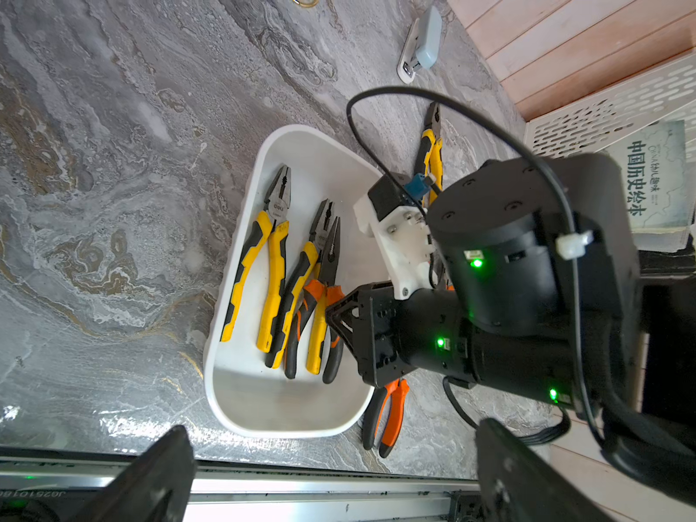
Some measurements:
For this photo, is the point at <200, 483> or the point at <373, 327> closer to the camera? Answer: the point at <373, 327>
Pick the farther one: the point at <391, 258> or the point at <542, 490>. Answer: the point at <391, 258>
As seen in the photo, which lies farther from the camera: the point at <512, 454> or the point at <397, 209>? Answer: the point at <397, 209>
